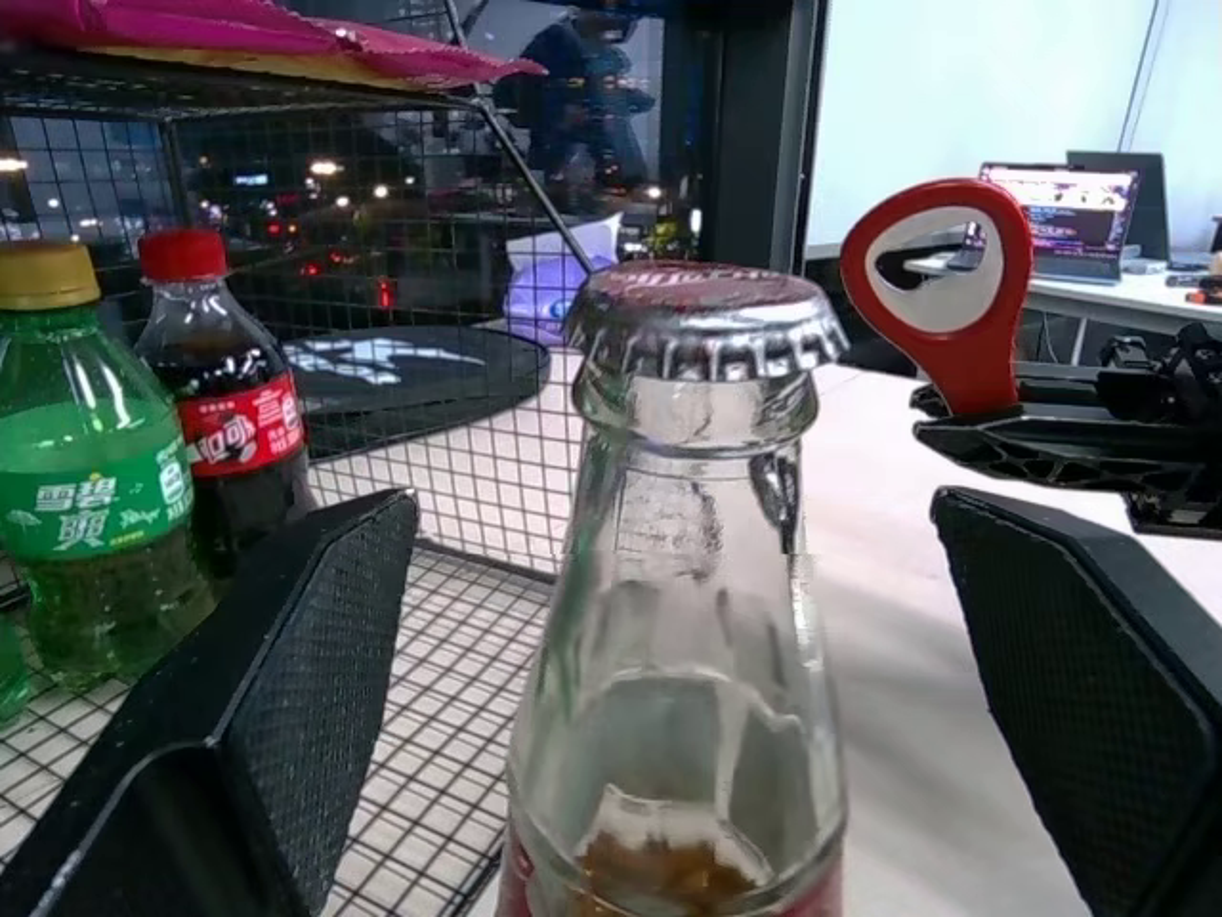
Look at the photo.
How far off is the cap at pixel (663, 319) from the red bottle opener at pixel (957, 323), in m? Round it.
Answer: roughly 0.17 m
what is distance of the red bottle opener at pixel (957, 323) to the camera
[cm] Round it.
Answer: Close to 22 cm.
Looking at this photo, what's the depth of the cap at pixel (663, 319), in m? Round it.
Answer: About 0.08 m.
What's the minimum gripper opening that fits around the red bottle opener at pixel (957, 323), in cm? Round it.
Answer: Approximately 5 cm.
